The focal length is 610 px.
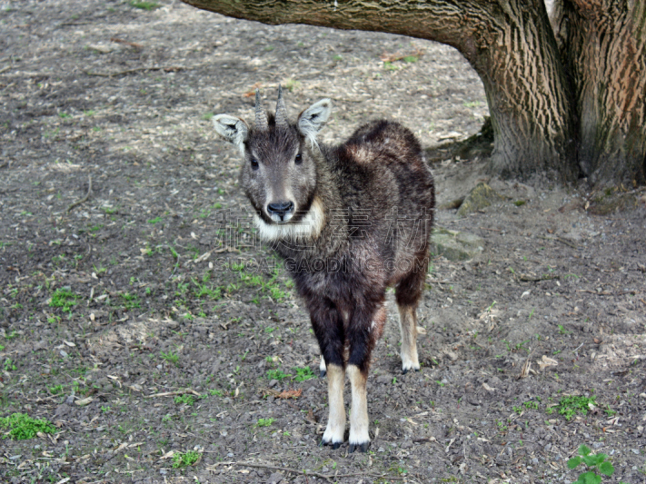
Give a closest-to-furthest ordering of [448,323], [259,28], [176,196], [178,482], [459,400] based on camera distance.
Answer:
1. [178,482]
2. [459,400]
3. [448,323]
4. [176,196]
5. [259,28]

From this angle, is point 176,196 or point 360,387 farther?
point 176,196

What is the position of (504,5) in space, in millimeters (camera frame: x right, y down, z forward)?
(2019, -2625, 6735)

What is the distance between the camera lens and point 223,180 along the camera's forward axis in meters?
8.43

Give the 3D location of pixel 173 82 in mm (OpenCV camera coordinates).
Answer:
(-2632, -2824, 10689)

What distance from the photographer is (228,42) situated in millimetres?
11996

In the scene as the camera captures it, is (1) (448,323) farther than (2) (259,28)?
No

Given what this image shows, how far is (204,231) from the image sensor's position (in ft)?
24.4

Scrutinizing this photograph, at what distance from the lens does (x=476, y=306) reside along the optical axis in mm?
6222

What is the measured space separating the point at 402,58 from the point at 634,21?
527 cm

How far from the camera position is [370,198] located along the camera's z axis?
4.96m

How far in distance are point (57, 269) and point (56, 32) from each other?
787 cm

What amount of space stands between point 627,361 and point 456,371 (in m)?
1.42

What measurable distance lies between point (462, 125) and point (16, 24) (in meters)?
9.86

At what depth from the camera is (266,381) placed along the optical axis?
17.9 ft

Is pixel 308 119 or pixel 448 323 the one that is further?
pixel 448 323

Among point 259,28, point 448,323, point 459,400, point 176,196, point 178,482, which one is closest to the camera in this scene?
point 178,482

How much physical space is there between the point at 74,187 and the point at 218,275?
8.97 feet

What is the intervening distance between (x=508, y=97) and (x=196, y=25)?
778 cm

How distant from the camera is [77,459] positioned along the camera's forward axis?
14.6 feet

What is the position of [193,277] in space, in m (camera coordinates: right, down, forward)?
(-1.45, 0.40, 6.76)

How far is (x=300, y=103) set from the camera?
9687 millimetres

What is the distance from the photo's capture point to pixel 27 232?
7.28 metres
